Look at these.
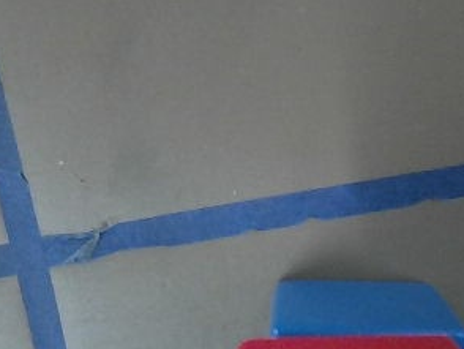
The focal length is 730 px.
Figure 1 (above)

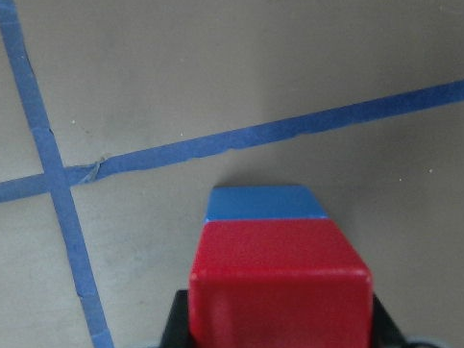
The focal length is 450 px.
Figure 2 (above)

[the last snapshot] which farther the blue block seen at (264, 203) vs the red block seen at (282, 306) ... the blue block
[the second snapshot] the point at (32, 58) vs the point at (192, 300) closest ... the point at (192, 300)
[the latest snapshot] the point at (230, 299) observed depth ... 0.12 meters
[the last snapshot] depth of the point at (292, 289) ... 0.12 meters
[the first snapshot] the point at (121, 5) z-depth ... 0.22 meters
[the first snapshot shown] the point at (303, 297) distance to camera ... 0.20 meters
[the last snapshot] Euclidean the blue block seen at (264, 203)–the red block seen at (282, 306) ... 0.07 meters
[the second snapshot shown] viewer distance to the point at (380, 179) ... 0.22 meters
